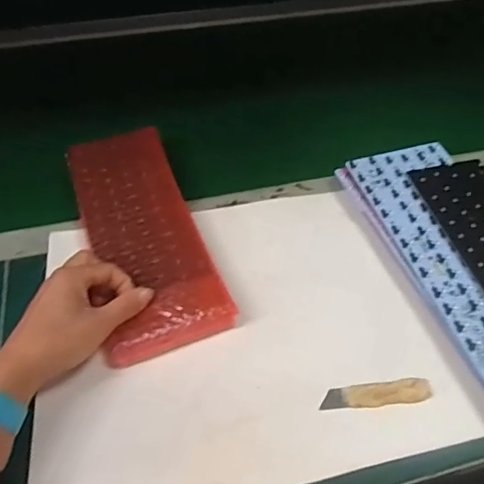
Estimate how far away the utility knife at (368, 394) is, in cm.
42.2
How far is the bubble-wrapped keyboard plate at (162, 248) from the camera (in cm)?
51.9
